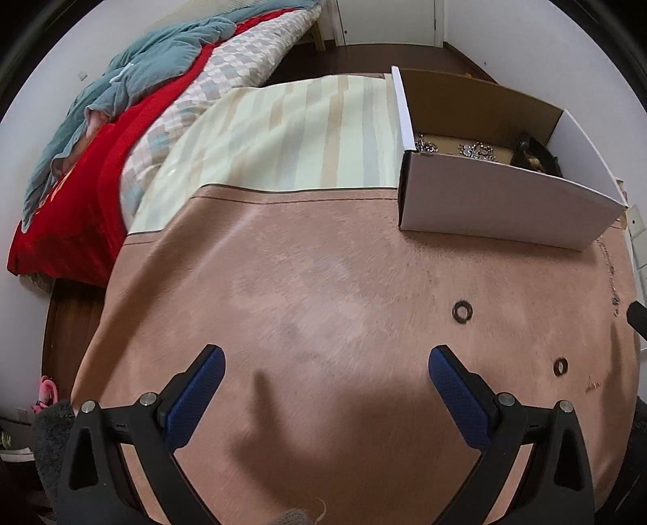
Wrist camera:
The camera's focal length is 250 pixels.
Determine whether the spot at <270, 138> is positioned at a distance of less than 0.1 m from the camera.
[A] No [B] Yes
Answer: [A]
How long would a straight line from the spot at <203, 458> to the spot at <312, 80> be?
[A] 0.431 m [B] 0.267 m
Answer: [A]
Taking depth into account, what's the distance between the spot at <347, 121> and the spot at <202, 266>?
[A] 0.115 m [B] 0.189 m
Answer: [B]
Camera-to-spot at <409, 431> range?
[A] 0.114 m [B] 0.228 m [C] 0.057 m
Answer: [A]
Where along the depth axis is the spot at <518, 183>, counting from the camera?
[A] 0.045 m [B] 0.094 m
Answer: [B]
